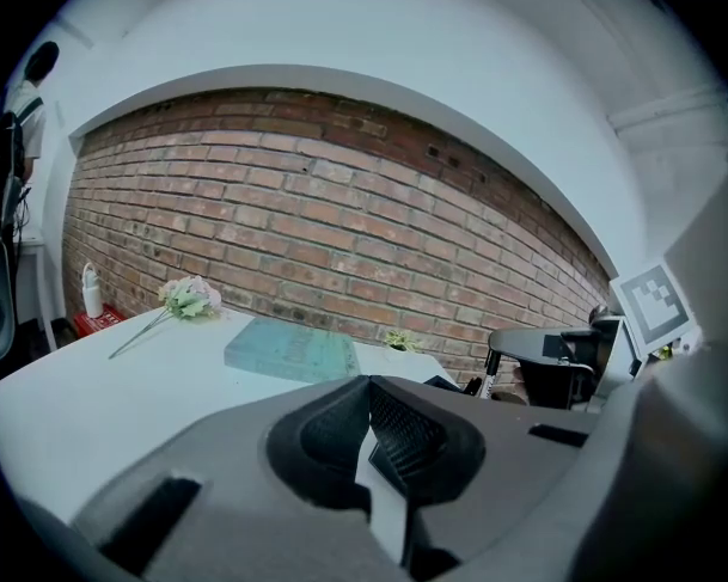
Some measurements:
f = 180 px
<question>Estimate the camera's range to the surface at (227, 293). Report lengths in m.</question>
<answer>0.466</answer>
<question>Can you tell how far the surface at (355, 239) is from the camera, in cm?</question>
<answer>47.9</answer>
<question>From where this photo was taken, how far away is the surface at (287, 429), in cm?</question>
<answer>4.9</answer>
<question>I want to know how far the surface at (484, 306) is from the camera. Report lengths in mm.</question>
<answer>563</answer>
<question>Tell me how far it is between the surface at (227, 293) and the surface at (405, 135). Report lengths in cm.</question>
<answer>71.7</answer>
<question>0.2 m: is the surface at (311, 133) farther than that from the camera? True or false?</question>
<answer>true</answer>
